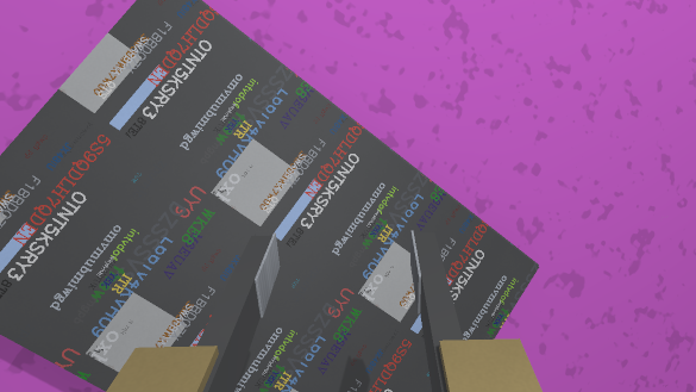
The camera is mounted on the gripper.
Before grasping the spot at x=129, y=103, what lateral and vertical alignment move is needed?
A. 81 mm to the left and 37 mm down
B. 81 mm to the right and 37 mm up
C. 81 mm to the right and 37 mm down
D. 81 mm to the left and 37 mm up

D

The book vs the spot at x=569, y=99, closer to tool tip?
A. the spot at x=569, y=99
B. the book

B

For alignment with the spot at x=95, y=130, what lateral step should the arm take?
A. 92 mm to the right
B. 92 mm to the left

B

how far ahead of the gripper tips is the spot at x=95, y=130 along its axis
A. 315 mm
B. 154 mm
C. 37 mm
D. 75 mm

C

